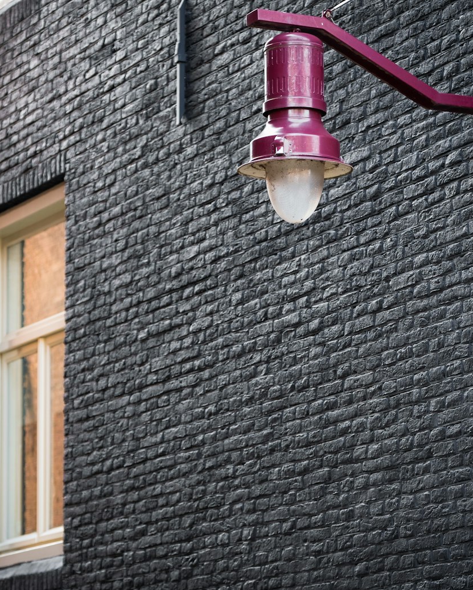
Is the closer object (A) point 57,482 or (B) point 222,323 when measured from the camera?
(B) point 222,323

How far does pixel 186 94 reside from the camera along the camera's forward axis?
8.28m

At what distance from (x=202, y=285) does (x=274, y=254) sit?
2.28 ft

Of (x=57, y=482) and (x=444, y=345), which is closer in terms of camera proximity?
(x=444, y=345)

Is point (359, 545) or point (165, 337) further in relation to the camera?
point (165, 337)

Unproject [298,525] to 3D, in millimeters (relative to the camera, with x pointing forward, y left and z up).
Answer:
(6968, -312, -1159)

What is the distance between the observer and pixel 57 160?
371 inches

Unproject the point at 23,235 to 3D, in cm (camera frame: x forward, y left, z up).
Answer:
(1018, 156, 44)

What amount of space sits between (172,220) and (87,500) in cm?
188

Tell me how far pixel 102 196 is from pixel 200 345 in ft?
5.00

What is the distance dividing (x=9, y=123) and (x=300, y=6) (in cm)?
328

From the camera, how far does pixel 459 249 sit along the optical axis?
20.3 feet

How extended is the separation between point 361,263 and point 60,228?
3545mm

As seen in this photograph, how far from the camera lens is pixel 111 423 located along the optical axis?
8625 mm

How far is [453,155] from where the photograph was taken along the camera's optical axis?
6296 millimetres

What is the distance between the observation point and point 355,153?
693cm

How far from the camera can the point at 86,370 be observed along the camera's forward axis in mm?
8912

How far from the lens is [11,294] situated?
1023cm

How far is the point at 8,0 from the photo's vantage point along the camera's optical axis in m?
10.5

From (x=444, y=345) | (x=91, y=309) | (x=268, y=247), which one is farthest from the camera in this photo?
(x=91, y=309)

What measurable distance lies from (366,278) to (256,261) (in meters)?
0.97

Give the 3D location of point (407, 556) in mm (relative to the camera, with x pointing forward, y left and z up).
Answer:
(6238, -768, -1179)

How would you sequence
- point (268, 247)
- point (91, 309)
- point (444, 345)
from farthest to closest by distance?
point (91, 309) → point (268, 247) → point (444, 345)
